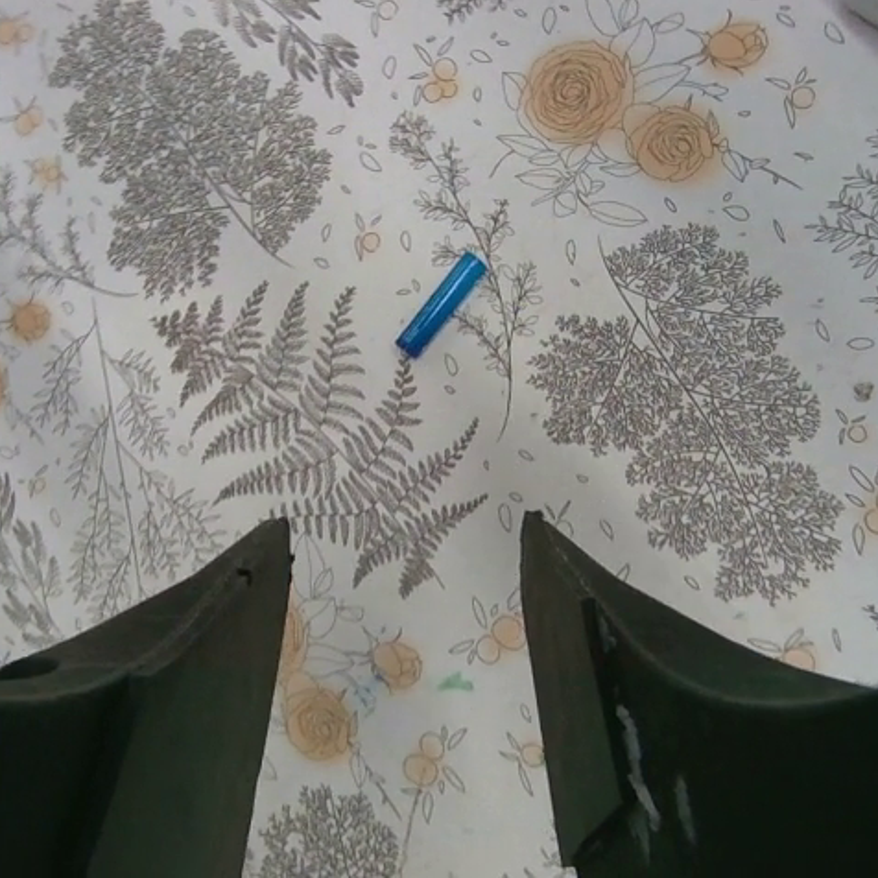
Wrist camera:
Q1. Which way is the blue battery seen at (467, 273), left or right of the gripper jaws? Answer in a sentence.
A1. Relative to the end effector, the blue battery seen at (467, 273) falls on the right.

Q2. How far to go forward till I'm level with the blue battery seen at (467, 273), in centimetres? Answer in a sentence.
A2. The axial distance from the jaws to the blue battery seen at (467, 273) is 13.7 centimetres.

